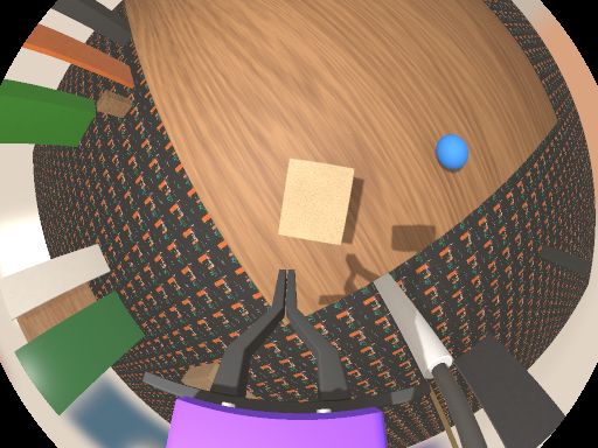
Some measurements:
How far are you from the ball? Measure from the fingertips.

approximately 30.8cm

gripper pushed 6cm where it points... still short of the box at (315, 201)? True or false?

true

Estimate the straight-line distance from the gripper tips to the surface at (243, 109).

approximately 31.3cm

How far is the surface at (342, 82) in front of your fingers, counting only the direction they point?

approximately 28.9cm

Relative to where the hand is now, is the surface at (342, 82) left or right?

right

Distance, please: fingertips to the surface at (311, 116).

approximately 27.8cm

